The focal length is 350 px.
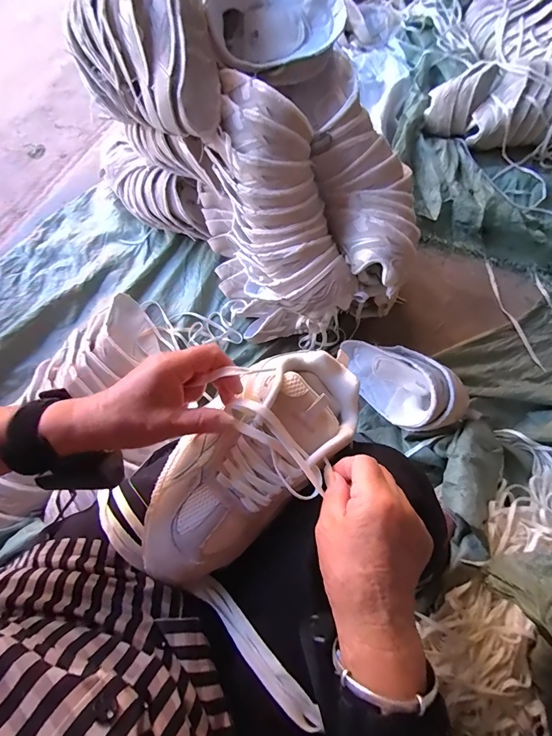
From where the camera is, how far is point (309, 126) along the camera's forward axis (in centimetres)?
59.2

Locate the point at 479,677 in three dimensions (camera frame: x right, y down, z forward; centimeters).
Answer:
(31.0, 47.2, 53.0)

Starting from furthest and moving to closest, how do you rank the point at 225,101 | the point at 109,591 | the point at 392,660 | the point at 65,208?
the point at 65,208
the point at 225,101
the point at 109,591
the point at 392,660

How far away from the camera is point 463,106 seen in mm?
967

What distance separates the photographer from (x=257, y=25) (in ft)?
2.133

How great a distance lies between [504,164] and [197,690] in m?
1.335

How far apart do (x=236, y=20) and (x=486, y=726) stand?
1295 millimetres

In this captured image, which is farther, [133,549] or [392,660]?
[133,549]

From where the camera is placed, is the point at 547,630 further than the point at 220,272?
No

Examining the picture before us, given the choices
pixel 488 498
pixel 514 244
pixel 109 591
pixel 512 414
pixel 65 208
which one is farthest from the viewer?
pixel 65 208

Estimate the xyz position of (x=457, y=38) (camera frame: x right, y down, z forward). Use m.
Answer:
(0.609, -1.102, 1.165)

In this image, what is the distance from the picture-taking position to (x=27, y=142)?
1.148m

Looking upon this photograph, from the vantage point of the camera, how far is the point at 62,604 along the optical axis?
0.948 ft

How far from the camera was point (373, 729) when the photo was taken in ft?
0.642

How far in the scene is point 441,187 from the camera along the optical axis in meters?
0.949

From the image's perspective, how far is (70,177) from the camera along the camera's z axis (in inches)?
42.81

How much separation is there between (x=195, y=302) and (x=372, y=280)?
43.4 centimetres

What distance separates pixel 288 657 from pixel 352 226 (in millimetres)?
617

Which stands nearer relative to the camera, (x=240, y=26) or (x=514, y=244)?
(x=240, y=26)

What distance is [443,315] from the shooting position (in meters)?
0.863

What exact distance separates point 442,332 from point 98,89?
89.6 centimetres

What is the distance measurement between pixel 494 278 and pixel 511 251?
0.088 meters

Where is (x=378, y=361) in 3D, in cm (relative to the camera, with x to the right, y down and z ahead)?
(22.0, -1.4, 75.1)
